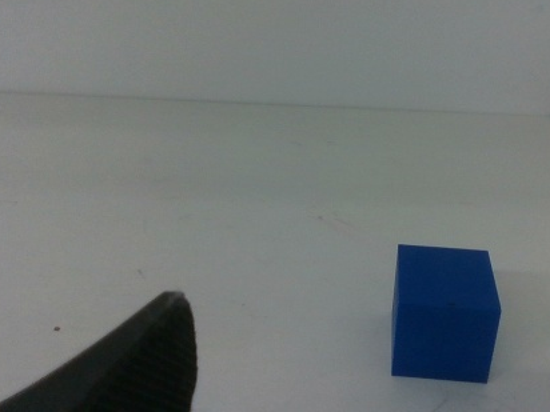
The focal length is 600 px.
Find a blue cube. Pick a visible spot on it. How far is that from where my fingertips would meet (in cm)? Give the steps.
Where the fingertips would meet: pixel (376, 337), depth ~ 11.9 cm
Blue cube: pixel (446, 312), depth ~ 28.6 cm
Ahead = object depth - fingertip depth = 28.6 - 11.9 = 16.7 cm
Right of the fingertips ~ 4.3 cm
Down from the fingertips ~ 3.3 cm
Straight-line distance = sqrt(ahead**2 + right**2 + down**2) = sqrt(16.7**2 + 4.3**2 + 3.3**2) = 17.6 cm
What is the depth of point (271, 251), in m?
0.409
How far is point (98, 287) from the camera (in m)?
0.370
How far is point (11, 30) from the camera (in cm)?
62.2
